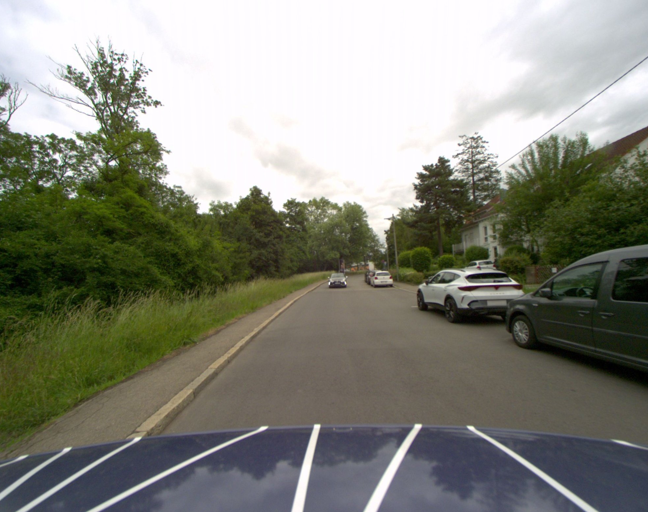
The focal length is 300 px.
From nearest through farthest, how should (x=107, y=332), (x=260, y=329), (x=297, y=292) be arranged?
(x=107, y=332) < (x=260, y=329) < (x=297, y=292)

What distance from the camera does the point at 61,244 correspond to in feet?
29.6

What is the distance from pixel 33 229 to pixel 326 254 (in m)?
60.8

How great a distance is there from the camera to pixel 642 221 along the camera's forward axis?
980cm

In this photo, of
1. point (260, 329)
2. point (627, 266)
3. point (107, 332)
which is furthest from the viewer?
point (260, 329)

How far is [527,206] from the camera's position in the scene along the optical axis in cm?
2519

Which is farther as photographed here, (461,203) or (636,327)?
(461,203)

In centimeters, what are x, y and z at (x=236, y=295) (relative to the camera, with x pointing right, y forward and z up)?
(-400, 1338, -181)

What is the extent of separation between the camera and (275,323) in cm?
989

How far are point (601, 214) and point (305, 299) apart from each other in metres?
13.4

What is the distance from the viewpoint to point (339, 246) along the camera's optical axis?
69.9 m

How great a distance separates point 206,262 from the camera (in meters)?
15.6

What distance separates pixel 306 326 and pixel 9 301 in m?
8.29

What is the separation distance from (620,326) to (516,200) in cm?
2708

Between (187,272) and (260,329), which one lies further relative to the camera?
(187,272)

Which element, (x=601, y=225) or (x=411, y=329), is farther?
(x=601, y=225)

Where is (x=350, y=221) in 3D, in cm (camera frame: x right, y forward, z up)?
(631, 7546, 855)

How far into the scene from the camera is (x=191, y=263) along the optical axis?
1320 centimetres

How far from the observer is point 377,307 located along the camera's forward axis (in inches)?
487

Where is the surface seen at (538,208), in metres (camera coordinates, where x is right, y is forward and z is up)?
(16.54, 23.76, 3.59)

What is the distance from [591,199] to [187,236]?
1632 cm

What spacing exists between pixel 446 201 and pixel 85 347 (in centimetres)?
4957

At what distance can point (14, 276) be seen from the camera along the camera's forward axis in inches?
338
